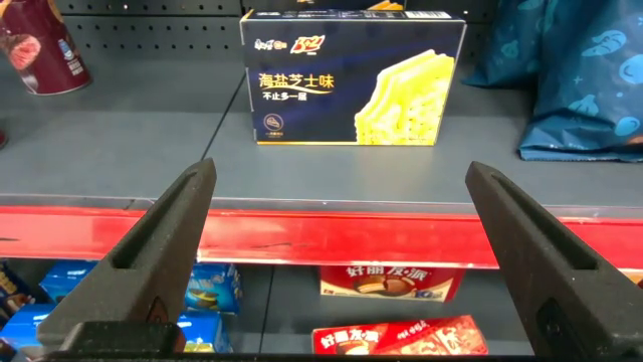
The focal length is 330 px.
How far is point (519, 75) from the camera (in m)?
0.377
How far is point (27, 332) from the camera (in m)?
0.458
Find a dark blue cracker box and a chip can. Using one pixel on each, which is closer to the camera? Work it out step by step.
Dark blue cracker box: pixel (349, 69), depth: about 26.2 cm
Chip can: pixel (36, 44), depth: about 35.5 cm
Compare the depths: 26.2 < 35.5
Closer to the camera: dark blue cracker box
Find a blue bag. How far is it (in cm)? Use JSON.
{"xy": [584, 129], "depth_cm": 26.9}
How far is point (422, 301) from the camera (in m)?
0.625
